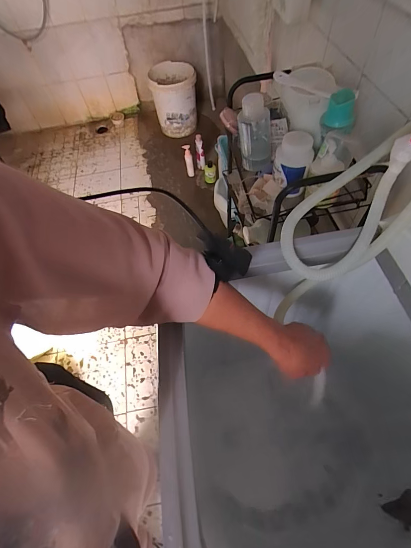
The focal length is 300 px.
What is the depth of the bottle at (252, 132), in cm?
71.7
